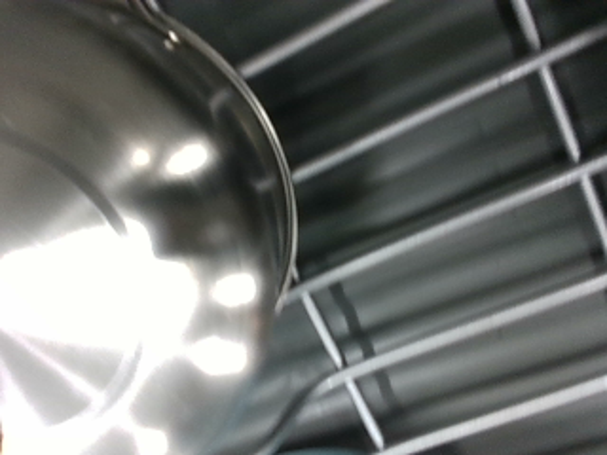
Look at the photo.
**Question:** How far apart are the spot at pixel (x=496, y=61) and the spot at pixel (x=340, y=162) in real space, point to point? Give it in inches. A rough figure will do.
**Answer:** 2 in

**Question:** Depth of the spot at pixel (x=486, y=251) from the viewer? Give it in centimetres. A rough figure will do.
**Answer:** 18 cm

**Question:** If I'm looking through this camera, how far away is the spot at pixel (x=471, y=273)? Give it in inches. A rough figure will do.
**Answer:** 7 in

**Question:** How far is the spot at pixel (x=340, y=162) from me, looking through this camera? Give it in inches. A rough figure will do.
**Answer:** 7 in

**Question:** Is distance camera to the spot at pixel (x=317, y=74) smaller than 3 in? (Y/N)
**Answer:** N

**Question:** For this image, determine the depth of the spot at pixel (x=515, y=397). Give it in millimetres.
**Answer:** 191 mm

